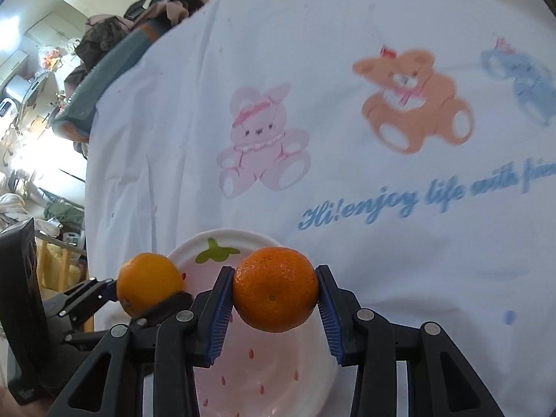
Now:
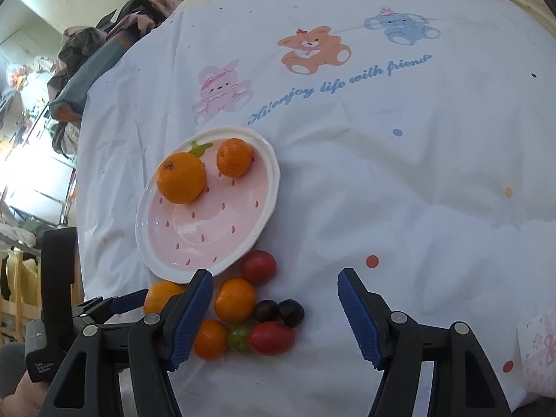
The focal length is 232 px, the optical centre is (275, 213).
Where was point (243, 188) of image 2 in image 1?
[281, 337]
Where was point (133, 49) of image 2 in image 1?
[158, 44]
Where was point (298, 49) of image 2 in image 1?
[388, 89]
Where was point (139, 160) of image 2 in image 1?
[148, 222]
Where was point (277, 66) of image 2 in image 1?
[354, 119]
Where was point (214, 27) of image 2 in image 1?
[256, 23]
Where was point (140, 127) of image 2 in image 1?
[152, 166]
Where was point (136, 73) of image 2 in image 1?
[158, 78]
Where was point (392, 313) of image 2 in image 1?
on the gripper
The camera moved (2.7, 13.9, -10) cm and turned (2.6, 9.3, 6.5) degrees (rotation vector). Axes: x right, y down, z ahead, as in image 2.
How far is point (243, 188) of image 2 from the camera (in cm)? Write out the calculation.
Match in image 1: (281, 337)
Lens distortion: too large to triangulate
Depth ~ 26.0 cm
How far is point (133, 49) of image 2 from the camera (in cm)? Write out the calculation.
Match in image 1: (158, 44)
Lens distortion: too large to triangulate
Depth ~ 50.3 cm
